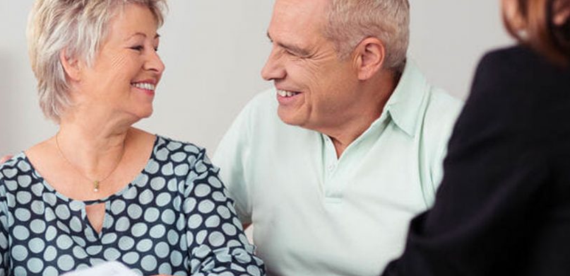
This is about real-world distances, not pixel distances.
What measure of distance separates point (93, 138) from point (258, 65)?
91.8 inches

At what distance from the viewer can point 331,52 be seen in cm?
223

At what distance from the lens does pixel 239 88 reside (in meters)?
4.46

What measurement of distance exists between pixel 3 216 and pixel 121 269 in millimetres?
459

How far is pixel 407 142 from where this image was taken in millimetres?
2194

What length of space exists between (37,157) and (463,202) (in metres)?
1.27

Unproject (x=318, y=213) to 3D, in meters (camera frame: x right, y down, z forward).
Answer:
(0.08, 0.18, 2.26)

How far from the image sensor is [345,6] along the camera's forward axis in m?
2.21

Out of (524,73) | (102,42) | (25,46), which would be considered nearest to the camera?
(524,73)

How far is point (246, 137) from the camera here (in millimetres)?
2431

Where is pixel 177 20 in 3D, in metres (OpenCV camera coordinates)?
(-0.50, -0.54, 4.40)

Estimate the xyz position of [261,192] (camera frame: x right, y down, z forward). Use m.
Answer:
(-0.06, 0.14, 2.37)

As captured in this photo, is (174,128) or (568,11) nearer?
(568,11)

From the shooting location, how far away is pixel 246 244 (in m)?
2.13

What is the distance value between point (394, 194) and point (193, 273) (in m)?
0.49

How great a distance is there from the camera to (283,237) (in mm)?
2314

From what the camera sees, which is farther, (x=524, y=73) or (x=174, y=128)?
(x=174, y=128)

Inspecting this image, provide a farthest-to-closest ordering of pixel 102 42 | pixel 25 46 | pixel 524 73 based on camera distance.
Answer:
1. pixel 25 46
2. pixel 102 42
3. pixel 524 73

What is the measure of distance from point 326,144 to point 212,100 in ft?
7.24

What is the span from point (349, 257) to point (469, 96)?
1.12 meters

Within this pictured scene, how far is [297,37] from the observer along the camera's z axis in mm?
2237

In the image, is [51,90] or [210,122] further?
[210,122]

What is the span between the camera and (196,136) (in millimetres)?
4476
